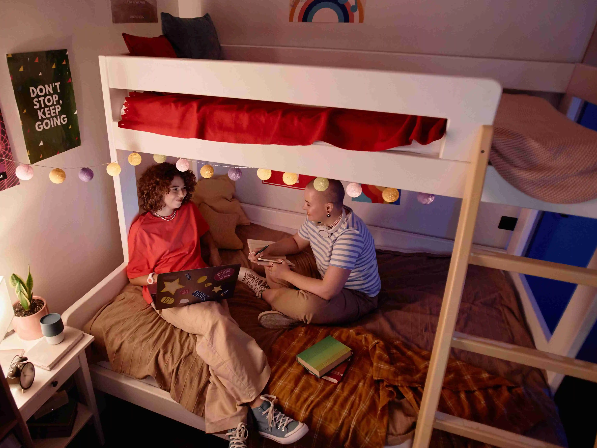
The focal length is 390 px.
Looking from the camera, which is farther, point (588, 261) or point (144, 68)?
point (588, 261)

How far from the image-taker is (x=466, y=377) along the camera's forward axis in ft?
5.59

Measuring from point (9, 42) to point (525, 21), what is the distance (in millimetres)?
2505

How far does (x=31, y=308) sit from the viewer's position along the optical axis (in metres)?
1.54

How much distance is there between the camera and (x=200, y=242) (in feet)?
7.36

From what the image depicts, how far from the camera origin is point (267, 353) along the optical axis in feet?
5.78

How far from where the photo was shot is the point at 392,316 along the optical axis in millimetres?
2074

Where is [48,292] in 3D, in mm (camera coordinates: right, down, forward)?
(-1274, 349, 1838)

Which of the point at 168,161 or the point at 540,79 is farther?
the point at 168,161

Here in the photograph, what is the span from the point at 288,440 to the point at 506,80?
2.15 metres

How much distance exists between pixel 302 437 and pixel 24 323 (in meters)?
1.22

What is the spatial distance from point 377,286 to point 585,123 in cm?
154

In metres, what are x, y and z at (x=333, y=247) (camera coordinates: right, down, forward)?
(0.16, 0.11, 1.92)

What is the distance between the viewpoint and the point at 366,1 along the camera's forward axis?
93.4 inches

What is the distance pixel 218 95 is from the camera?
139cm

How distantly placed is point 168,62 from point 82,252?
3.97ft

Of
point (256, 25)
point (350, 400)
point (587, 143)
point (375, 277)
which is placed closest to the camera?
point (587, 143)

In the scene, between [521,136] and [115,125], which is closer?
[521,136]

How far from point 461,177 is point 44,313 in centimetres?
174

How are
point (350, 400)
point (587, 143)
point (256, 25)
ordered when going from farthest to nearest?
point (256, 25)
point (350, 400)
point (587, 143)

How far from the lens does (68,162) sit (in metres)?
1.81

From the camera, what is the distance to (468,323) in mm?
2058

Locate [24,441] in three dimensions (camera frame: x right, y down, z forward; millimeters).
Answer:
(-978, 779, 1286)
